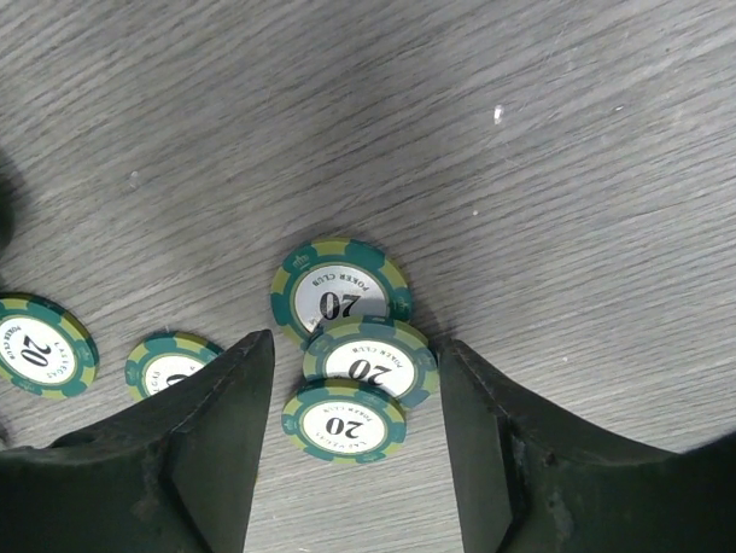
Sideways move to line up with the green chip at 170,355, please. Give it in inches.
About 2.3 inches left, I think.
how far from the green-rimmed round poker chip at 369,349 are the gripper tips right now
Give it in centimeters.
The gap is 0.5 centimeters.
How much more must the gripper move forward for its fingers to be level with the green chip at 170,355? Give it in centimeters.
Approximately 0.6 centimeters.
